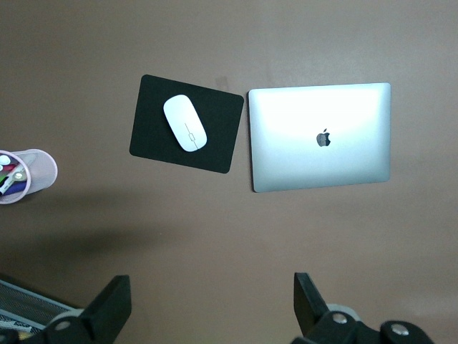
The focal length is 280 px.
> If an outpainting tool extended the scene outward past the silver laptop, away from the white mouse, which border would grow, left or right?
right
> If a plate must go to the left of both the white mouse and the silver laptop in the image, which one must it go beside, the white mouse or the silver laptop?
the white mouse
